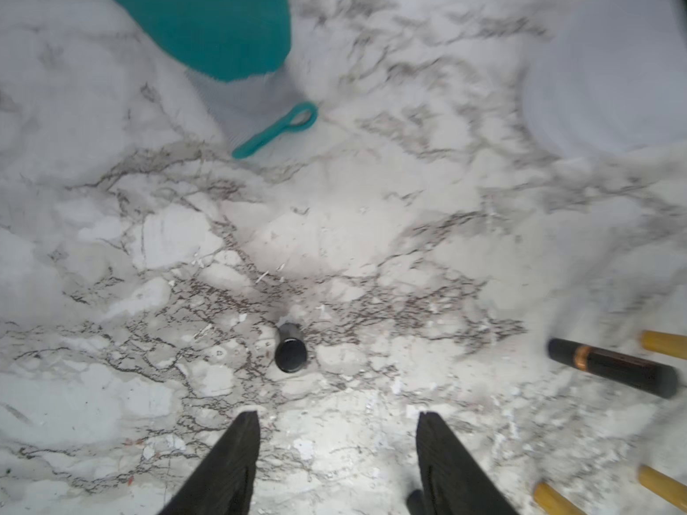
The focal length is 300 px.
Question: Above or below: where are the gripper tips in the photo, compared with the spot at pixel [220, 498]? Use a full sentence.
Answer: In the photo, the gripper tips are above the spot at pixel [220, 498].

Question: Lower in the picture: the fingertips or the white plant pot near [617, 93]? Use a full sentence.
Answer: In the picture, the fingertips appear lower than the white plant pot near [617, 93].

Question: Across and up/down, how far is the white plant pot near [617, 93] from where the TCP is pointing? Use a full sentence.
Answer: To face the white plant pot head-on, the hand should translate 6.6 inches right and 3.6 inches up.

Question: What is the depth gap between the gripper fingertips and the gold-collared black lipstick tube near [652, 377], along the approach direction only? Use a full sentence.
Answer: Counting only the direction the gripper points, the gold-collared black lipstick tube is ahead of the jaw tips by 3.0 inches.

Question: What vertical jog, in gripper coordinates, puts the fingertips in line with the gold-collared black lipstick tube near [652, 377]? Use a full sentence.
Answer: The gripper's vertical error to the gold-collared black lipstick tube near [652, 377], expressed in its own frame, is 2.5 inches down.

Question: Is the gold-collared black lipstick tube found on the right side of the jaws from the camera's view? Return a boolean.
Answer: true

